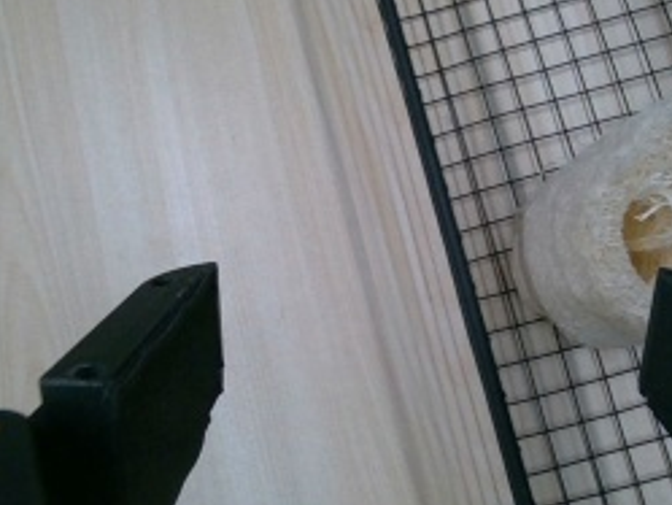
**Question:** Depth of the spot at pixel 273,157 from the viewer in inches? Spell it out.
**Answer:** nine inches

**Question:** How long would a straight line from the spot at pixel 273,449 to the spot at pixel 613,206 be in inches? Spell it out.
**Answer:** six inches

**Question:** Along the viewing direction, how far away is the spot at pixel 613,206 in inches? Spell it out.
**Answer:** five inches

**Question:** What's the camera depth reading for the spot at pixel 268,355 in inches? Spell it out.
**Answer:** nine inches

**Question:** Relative to the camera, is the spot at pixel 481,184 nearer than the spot at pixel 1,460? Yes or no?
**Answer:** no

